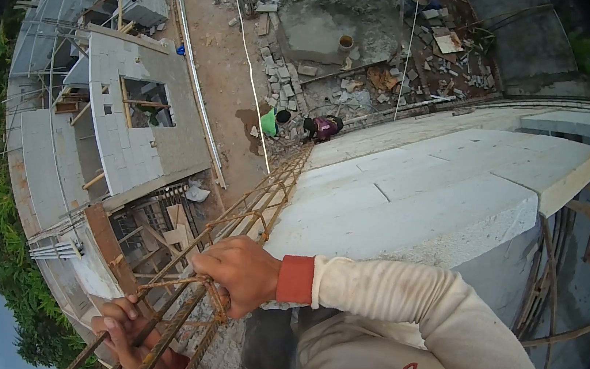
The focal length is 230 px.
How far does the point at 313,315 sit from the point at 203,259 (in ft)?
1.400

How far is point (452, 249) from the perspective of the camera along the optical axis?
291 mm

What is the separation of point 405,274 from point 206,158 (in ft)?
18.292

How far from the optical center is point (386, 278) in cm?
26.1

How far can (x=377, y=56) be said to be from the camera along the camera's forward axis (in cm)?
440.8

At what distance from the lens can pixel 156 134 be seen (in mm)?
3758

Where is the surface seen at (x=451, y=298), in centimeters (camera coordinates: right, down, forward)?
(19.4, 13.6, 19.9)

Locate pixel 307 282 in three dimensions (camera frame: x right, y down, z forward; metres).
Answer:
(0.016, 0.125, 0.271)

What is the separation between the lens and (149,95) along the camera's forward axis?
511.6cm

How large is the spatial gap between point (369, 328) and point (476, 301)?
0.307 metres

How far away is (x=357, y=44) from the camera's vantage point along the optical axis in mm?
4601

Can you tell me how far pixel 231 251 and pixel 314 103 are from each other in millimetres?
5254

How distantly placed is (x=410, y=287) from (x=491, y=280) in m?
2.262

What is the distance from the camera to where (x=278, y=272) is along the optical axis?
283 millimetres

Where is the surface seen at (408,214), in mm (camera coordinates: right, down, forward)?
(223, 56, 398)

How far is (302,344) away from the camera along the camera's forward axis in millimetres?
484

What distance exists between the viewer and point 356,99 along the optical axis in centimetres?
493.0
